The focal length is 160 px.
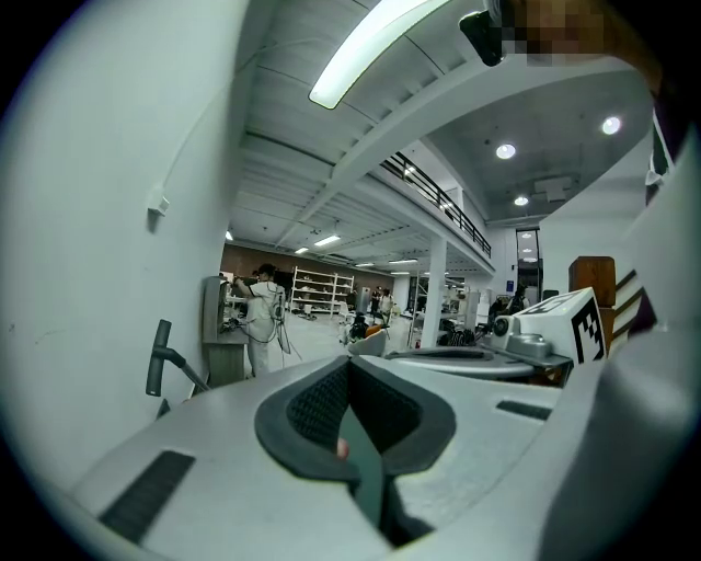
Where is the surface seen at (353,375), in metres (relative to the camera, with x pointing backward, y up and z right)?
(-0.094, -0.060, 0.003)

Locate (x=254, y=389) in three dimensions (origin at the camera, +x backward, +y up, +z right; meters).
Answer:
(-0.063, -0.052, -0.044)

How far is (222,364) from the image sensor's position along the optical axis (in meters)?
1.071

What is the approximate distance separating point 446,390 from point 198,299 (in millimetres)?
1324

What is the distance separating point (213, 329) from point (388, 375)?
142.7 centimetres

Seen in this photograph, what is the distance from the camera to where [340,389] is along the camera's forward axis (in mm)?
88

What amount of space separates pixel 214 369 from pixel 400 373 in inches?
64.66

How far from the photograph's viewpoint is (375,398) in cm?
7.7

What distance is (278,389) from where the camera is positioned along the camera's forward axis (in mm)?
65

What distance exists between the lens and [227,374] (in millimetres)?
1092

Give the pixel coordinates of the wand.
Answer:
(160, 356)

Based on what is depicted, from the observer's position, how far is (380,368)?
0.287ft

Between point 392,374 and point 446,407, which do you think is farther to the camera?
point 392,374

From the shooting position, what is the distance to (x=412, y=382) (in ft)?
0.223

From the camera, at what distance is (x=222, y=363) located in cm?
107.0
